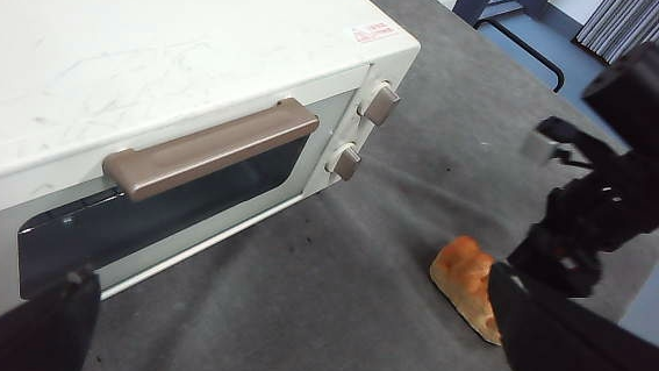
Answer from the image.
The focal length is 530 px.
lateral move to align with the golden-orange bread at (461, 266) - right 0.159 metres
the golden-orange bread at (461, 266) distance along gripper axis - 0.335 metres
